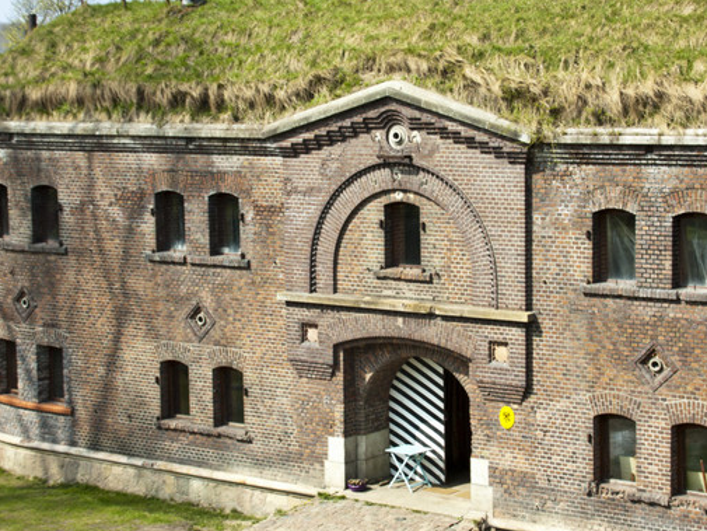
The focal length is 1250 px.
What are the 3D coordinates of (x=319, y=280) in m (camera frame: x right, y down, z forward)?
(-0.53, 0.24, 19.75)

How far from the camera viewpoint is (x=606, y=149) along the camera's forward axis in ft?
55.5

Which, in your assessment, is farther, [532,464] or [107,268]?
[107,268]

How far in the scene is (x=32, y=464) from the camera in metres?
23.6

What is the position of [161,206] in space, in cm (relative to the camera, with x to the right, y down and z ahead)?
(-328, -101, 2144)

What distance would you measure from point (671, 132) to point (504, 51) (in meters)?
3.94

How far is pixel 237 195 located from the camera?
20424 millimetres

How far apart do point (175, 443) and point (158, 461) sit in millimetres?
513

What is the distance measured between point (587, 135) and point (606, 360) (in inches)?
124

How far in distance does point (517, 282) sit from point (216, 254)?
18.4 ft

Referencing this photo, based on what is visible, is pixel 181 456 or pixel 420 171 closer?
pixel 420 171

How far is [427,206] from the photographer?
61.1ft

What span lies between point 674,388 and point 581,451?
5.63 feet

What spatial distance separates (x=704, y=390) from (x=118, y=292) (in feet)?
34.2

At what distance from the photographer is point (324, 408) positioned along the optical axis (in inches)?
791

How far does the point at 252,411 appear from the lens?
20.9 metres

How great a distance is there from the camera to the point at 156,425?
22.0 metres

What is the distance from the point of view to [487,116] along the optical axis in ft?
57.6

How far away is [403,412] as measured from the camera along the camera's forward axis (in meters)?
20.5

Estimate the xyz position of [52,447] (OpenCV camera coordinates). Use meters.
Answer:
(-5.58, 3.37, 23.32)

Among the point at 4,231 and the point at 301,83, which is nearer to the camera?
the point at 301,83
